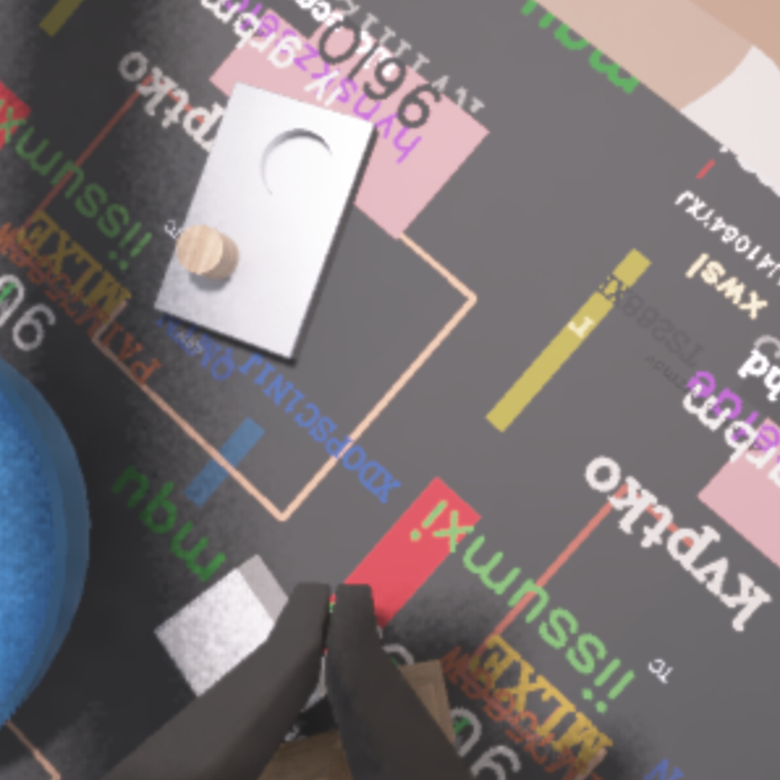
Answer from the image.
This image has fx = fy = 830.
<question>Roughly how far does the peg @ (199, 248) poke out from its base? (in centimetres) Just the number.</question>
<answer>1.4</answer>
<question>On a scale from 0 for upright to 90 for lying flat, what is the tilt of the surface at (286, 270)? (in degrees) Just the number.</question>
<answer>90</answer>
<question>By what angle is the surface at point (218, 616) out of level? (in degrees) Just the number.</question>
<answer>0</answer>
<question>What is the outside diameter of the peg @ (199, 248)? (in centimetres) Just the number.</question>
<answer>1.3</answer>
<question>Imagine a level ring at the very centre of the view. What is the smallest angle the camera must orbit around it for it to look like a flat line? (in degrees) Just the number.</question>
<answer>82</answer>
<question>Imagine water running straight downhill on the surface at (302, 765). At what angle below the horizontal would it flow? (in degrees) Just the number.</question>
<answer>90</answer>
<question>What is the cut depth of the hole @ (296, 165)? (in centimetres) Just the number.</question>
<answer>0.5</answer>
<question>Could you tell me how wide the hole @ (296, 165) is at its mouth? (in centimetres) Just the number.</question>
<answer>2.1</answer>
